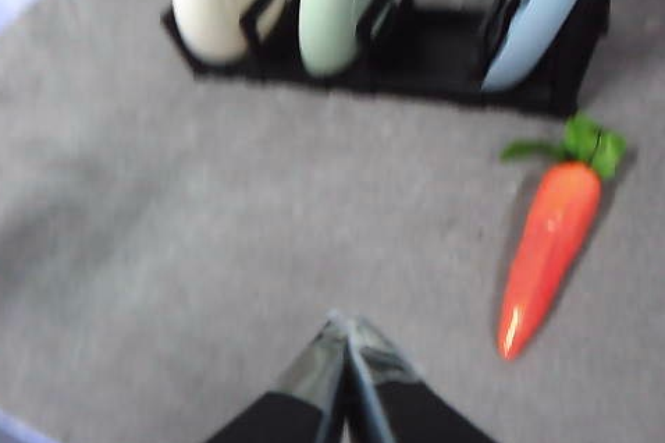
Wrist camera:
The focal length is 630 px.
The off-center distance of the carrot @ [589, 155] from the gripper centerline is 0.168 m to the right.
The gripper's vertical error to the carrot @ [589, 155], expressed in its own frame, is 0.048 m down.
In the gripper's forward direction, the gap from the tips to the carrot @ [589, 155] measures 0.305 m.
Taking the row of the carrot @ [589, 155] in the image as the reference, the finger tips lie below it.
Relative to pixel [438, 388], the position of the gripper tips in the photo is higher.
